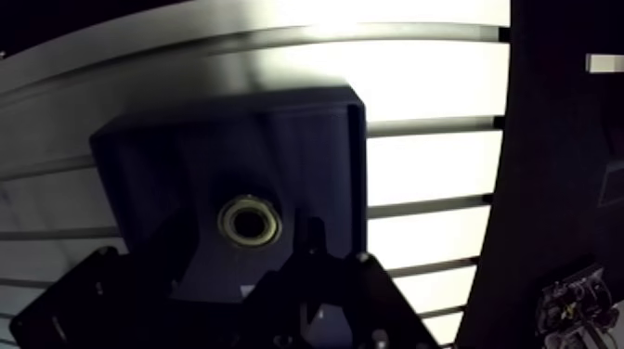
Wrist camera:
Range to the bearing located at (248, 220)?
The bearing located at (248, 220) sits about 7.2 in away.
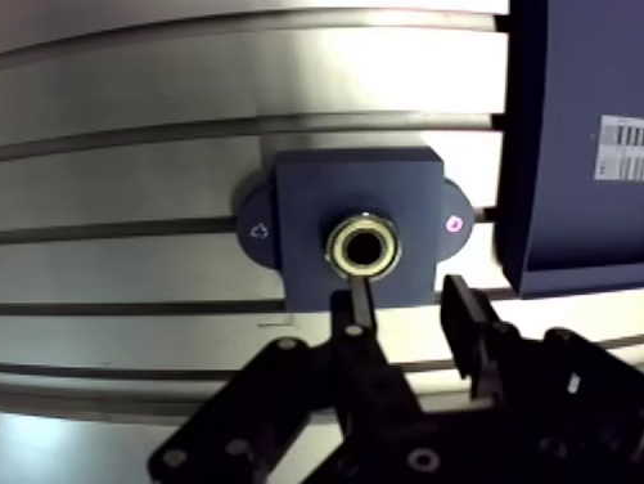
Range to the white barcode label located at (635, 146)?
The white barcode label located at (635, 146) sits about 9.0 in away.
